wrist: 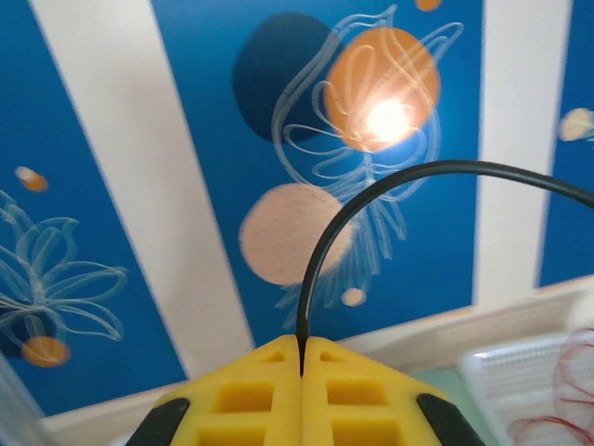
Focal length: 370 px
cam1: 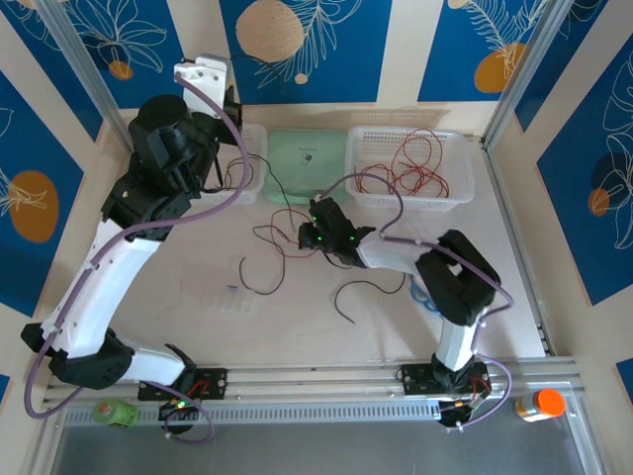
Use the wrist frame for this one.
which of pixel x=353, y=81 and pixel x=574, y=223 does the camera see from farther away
I think pixel x=574, y=223.
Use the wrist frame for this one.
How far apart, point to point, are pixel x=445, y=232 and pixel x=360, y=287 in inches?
6.6 inches
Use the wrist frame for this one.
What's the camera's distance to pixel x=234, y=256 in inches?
That's 22.0 inches.
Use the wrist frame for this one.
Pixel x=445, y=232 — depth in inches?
Estimated at 23.8 inches.
